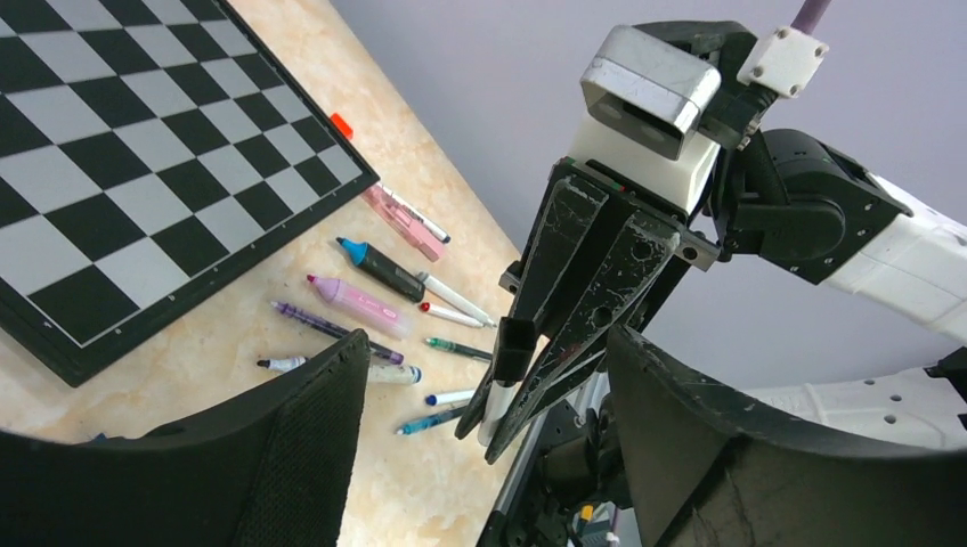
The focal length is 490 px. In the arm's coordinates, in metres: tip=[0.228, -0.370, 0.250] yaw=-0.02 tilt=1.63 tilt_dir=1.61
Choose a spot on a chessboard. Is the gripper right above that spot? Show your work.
Chessboard: at (179, 160)
Where the gripper would land: (206, 516)
Gap right in the picture ≈ -0.110 m
Gap up in the picture ≈ 0.206 m
Picture right, in the arm's axes = (cos(yaw), sin(yaw)) = (cos(-0.02), sin(-0.02)) = (1.000, -0.020)
Picture up, in the arm's axes = (-sin(yaw), cos(yaw)) = (0.020, 1.000)
Move = gap right × picture right + gap up × picture up = -0.110 × (1.000, -0.020) + 0.206 × (0.020, 1.000) = (-0.106, 0.208) m
New position = tip + move = (0.228, -0.370) + (-0.106, 0.208) = (0.122, -0.162) m
Distance to move = √((-0.106)² + 0.208²) = 0.233 m
Lined up (within 0.02 m)? 0.233 ≥ 0.02, so no
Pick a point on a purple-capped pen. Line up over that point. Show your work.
Purple-capped pen: at (314, 321)
Where the gripper would land: (206, 516)
Gap right in the picture ≈ 0.024 m
Gap up in the picture ≈ 0.149 m
Picture right, in the arm's axes = (cos(yaw), sin(yaw)) = (cos(-0.02), sin(-0.02)) = (1.000, -0.020)
Picture up, in the arm's axes = (-sin(yaw), cos(yaw)) = (0.020, 1.000)
Move = gap right × picture right + gap up × picture up = 0.024 × (1.000, -0.020) + 0.149 × (0.020, 1.000) = (0.027, 0.149) m
New position = tip + move = (0.228, -0.370) + (0.027, 0.149) = (0.255, -0.221) m
Distance to move = √(0.027² + 0.149²) = 0.151 m
Lined up before the move (within 0.02 m)? 0.151 ≥ 0.02, so no
